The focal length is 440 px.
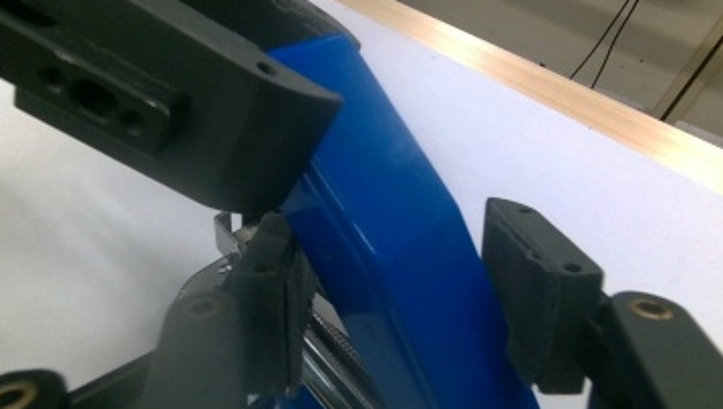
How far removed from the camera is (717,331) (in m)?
0.170

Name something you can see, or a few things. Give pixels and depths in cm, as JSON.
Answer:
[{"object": "lid", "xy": [375, 196], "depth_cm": 7.7}]

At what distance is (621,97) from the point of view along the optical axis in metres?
1.231

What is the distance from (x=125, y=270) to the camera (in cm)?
15.4

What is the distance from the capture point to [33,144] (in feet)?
0.634

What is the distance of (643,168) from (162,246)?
0.247 metres

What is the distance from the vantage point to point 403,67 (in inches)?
11.33

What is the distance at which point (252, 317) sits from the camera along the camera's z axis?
0.233ft

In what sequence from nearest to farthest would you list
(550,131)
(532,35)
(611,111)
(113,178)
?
(113,178)
(550,131)
(611,111)
(532,35)

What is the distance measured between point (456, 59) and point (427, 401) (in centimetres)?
31.9

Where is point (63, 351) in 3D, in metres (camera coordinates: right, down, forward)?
(-0.091, 0.045, 0.132)

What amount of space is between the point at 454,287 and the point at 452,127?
180mm

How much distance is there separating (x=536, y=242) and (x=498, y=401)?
0.094ft

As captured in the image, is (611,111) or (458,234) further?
(611,111)

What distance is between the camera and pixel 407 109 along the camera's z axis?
0.252 metres

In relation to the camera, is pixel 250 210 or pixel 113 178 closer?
pixel 250 210

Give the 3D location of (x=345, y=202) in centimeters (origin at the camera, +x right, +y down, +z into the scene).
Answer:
(-0.3, 0.0, 7.4)

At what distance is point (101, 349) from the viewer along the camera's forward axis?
13.4 centimetres
